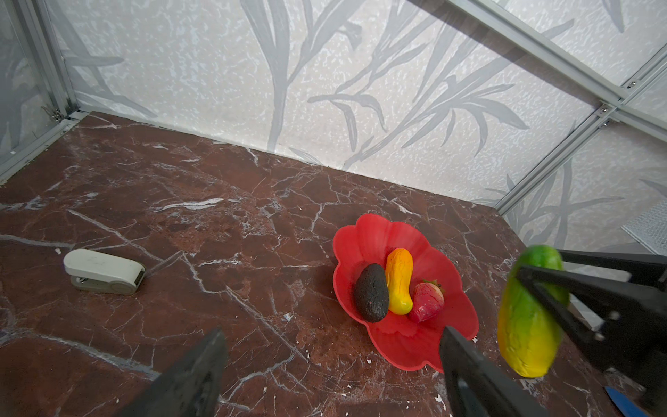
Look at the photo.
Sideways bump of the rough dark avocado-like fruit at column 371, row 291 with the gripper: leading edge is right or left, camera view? Right.
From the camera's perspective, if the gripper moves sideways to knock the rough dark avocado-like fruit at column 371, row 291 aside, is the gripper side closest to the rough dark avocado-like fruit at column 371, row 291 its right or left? Right.
